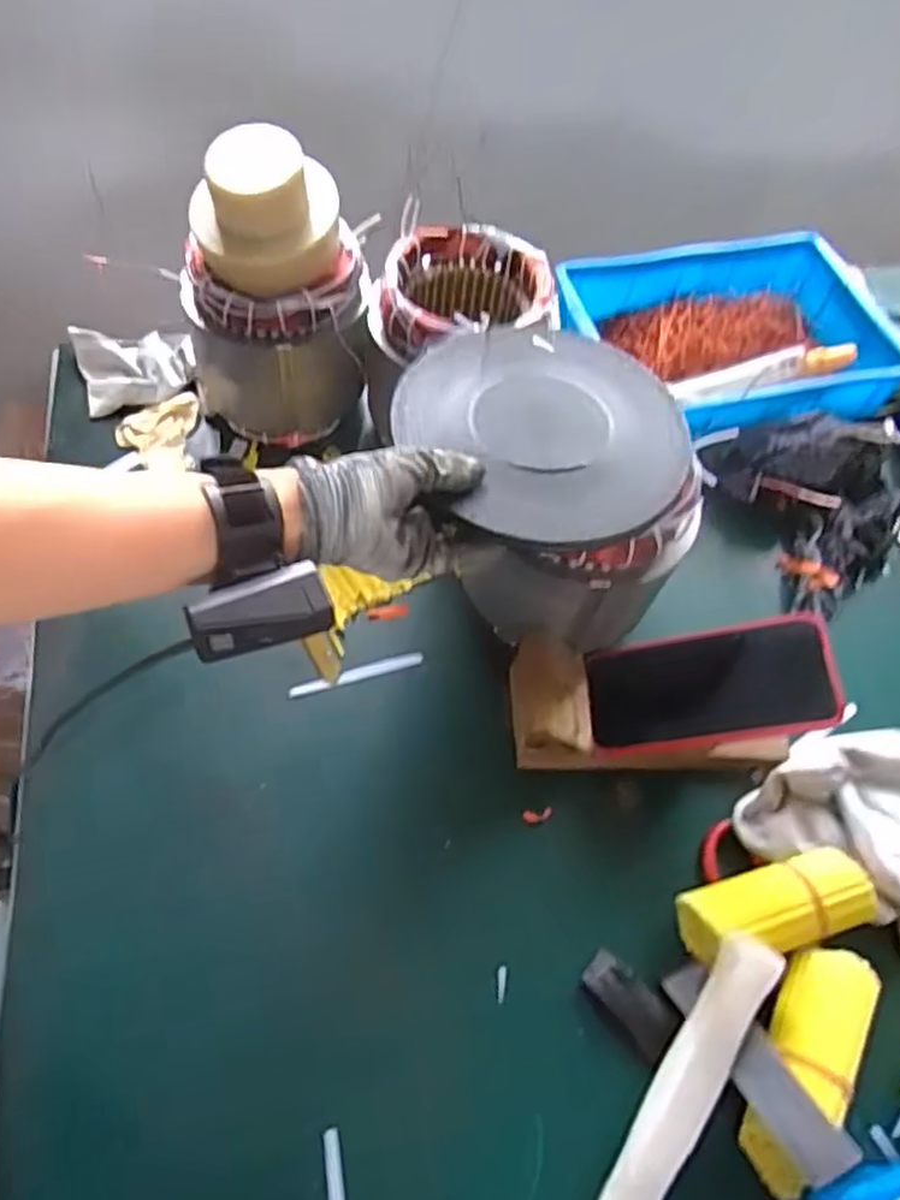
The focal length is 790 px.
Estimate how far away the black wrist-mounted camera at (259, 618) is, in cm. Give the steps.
Edges: (190, 638), (328, 593)
Actual span ≈ 7.2 cm
Span in pixels = √((328 - 190)² + (638 - 593)²) = 145 px
Depth = focal length · actual span / span in pixels = 790 · 7.2 / 145 = 39.2 cm
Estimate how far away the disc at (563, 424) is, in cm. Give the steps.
Edges: (391, 437), (691, 438)
Actual span ≈ 20.2 cm
Span in pixels = √((691 - 391)² + (438 - 437)²) = 300 px
Depth = focal length · actual span / span in pixels = 790 · 20.2 / 300 = 53.2 cm
